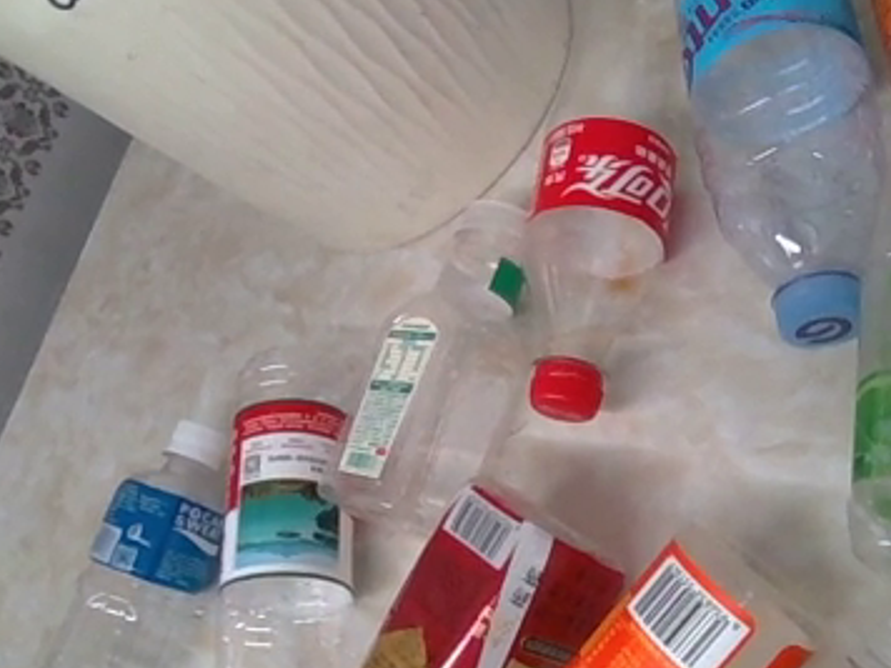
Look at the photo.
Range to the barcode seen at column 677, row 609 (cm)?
About 31.5 cm
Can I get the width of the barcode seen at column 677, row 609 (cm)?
About 2.2 cm
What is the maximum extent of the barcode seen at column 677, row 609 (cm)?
About 3.4 cm
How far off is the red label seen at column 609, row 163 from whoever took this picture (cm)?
About 41.8 cm
